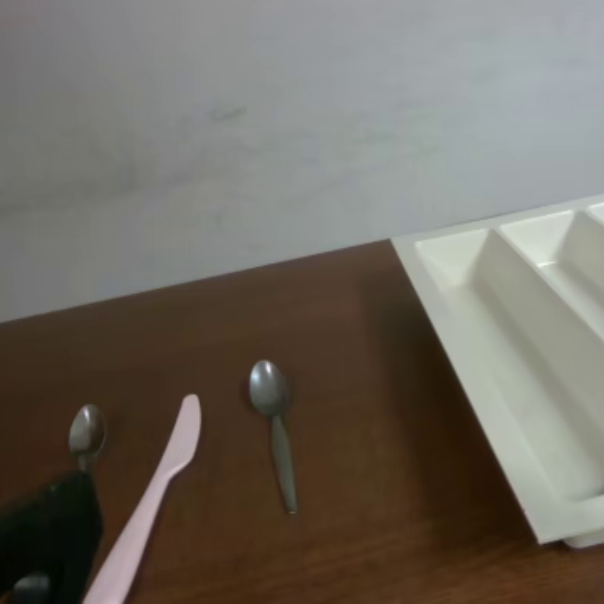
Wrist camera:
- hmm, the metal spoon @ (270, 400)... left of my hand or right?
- Left, I think.
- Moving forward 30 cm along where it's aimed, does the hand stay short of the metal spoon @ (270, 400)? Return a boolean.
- False
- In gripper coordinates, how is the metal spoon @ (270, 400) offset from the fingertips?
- The gripper should go 6.4 cm left, 16.2 cm down and 24.9 cm forward.
